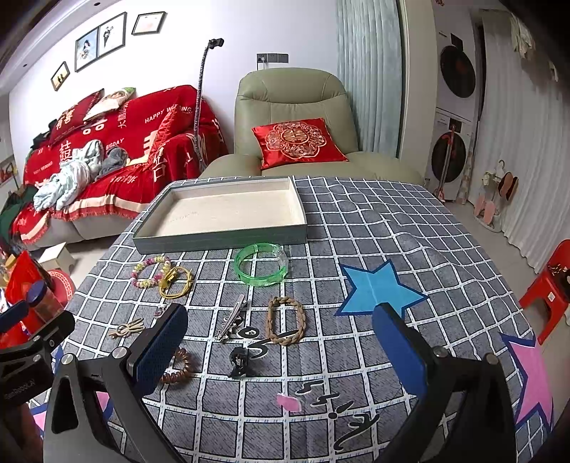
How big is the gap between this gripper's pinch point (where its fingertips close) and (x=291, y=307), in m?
0.126

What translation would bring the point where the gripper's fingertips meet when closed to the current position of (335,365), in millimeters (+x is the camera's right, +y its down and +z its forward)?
(55, 84, 59)

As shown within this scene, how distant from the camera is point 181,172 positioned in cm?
92.9

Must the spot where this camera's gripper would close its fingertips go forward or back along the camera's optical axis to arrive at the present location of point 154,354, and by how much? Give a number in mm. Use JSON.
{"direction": "back", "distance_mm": 61}

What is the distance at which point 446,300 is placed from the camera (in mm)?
234

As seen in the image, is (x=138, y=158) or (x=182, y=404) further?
(x=138, y=158)

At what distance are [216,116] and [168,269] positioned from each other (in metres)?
1.671

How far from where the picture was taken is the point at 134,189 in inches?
37.42

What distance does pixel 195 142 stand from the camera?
90.3cm

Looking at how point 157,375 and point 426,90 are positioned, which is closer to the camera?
point 157,375

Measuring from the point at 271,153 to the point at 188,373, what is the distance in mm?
985

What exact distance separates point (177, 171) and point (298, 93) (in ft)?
2.920

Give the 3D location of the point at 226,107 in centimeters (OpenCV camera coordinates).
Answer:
(-42.7, -110.5, 149.8)

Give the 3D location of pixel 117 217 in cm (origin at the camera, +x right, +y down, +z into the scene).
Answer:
(-92.9, -15.2, 100.8)

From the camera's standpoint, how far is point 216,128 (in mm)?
1417

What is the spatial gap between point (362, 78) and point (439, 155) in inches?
34.51

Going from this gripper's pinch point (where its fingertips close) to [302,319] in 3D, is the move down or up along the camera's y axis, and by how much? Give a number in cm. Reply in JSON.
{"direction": "down", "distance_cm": 4.7}

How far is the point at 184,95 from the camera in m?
1.245

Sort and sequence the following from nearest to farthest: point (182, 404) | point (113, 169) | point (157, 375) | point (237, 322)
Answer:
point (157, 375) < point (182, 404) < point (237, 322) < point (113, 169)

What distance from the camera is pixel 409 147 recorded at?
109.9 centimetres

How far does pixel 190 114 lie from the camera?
1.155m

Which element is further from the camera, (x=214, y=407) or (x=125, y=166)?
(x=125, y=166)

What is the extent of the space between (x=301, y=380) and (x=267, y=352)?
0.152 ft

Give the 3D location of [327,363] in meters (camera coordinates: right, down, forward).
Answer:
(0.048, 0.118, 0.190)

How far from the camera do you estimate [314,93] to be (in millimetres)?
1159

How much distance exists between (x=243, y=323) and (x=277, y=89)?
138.8cm

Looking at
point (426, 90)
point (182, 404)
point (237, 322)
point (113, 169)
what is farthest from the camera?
point (113, 169)
